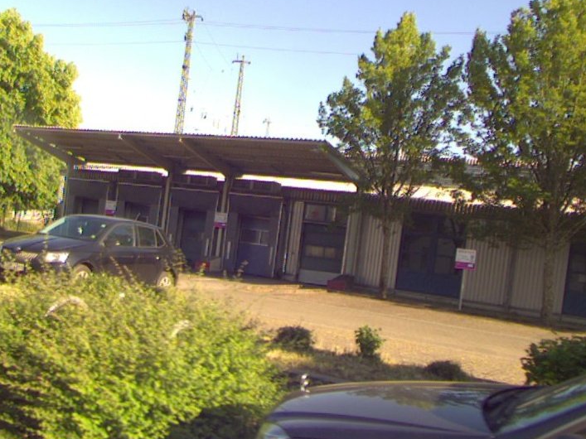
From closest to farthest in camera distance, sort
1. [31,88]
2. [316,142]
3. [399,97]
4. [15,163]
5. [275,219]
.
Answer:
[399,97], [316,142], [275,219], [15,163], [31,88]

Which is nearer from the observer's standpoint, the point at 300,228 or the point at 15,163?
the point at 300,228

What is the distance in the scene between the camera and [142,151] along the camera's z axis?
3425 cm

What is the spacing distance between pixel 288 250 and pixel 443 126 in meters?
9.05

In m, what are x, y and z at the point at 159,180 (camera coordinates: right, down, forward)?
(-6.04, -1.65, 36.32)

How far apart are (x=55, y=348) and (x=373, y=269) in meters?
28.0

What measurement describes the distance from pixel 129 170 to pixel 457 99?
2140cm

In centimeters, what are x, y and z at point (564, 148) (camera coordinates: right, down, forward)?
(758, -189, 2397)

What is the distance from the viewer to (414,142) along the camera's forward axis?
27.2m

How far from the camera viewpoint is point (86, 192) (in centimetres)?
3811

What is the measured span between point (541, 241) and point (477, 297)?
2.90 m

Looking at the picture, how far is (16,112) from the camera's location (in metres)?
43.8

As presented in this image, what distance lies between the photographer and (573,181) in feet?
86.0

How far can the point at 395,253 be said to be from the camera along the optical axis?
31.8 meters

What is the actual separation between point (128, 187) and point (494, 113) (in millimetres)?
17776

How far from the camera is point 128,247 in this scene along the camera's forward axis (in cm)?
1448

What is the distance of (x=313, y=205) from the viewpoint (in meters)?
33.6

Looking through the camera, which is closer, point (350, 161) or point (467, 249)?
point (350, 161)

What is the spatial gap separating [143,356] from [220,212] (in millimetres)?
30103

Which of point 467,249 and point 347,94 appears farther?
point 467,249

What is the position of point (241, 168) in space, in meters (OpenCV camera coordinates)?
(-2.24, -2.08, 34.82)

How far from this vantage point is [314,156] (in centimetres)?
3105

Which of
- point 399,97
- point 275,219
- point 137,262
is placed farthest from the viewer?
point 275,219
